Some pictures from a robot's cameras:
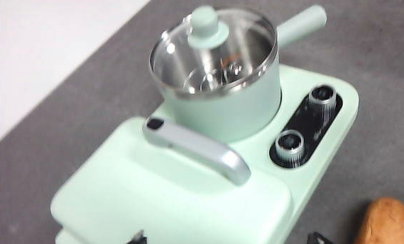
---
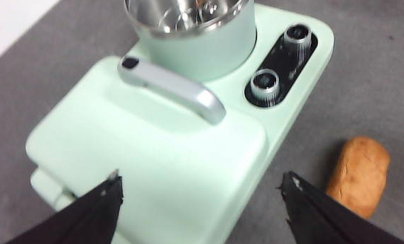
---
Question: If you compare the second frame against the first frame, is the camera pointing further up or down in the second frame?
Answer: down

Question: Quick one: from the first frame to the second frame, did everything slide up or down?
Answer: up

